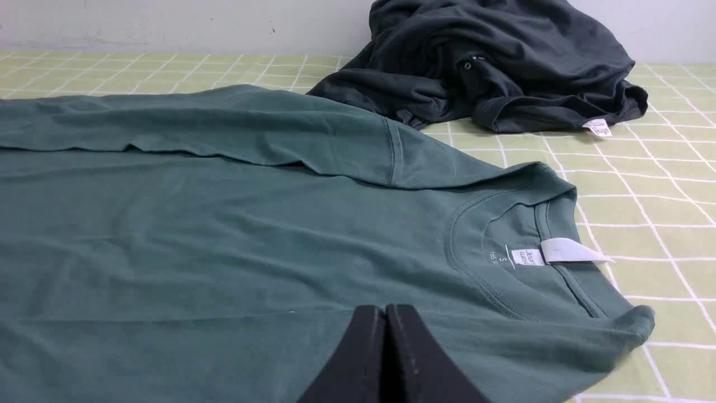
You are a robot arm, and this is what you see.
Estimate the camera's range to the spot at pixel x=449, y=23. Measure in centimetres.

about 52.0 centimetres

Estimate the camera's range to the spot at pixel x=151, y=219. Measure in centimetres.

about 40.3 centimetres

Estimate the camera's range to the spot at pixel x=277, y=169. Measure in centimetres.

about 46.6 centimetres

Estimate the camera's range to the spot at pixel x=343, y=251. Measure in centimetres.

about 36.4 centimetres

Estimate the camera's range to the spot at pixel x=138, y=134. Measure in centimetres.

about 51.3 centimetres

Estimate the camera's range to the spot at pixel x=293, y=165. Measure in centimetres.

about 47.1 centimetres

